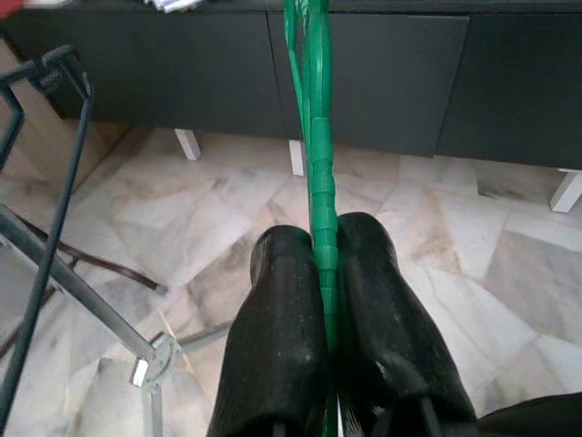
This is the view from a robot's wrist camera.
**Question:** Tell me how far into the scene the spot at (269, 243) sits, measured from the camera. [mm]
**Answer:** 86 millimeters.

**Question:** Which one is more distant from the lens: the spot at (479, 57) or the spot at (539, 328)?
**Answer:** The spot at (539, 328).

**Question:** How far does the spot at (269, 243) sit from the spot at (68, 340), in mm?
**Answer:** 1037 millimeters.

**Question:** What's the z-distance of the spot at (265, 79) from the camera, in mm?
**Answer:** 837 millimeters.

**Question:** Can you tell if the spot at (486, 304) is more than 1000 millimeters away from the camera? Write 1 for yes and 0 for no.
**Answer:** 0

